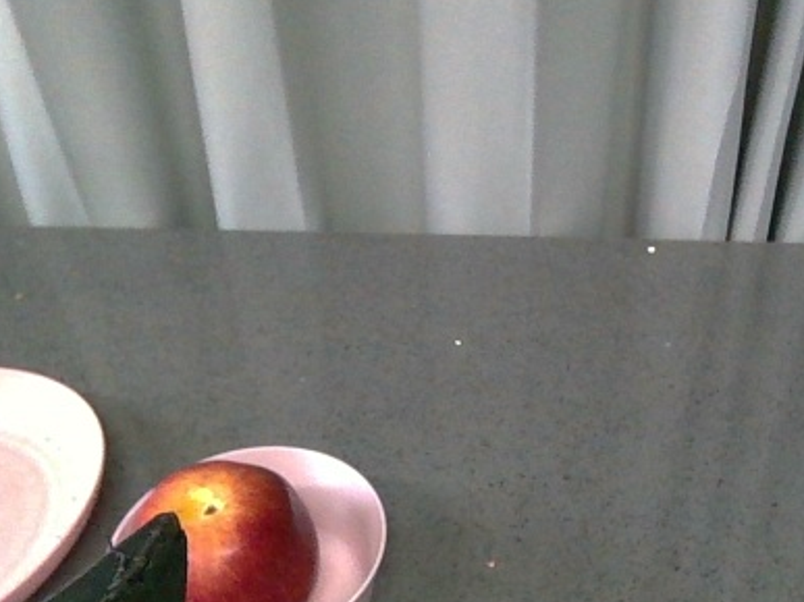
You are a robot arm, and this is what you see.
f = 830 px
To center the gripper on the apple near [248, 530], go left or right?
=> Left.
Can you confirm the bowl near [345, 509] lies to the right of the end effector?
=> No.
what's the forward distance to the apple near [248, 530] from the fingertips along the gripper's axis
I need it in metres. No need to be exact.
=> 0.18 m.
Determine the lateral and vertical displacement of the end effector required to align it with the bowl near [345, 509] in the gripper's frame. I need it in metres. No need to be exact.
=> Left by 0.06 m, down by 0.20 m.
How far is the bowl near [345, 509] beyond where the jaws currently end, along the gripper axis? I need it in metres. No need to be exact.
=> 0.24 m.
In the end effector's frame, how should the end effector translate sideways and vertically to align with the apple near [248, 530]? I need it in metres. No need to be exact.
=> Left by 0.09 m, down by 0.16 m.
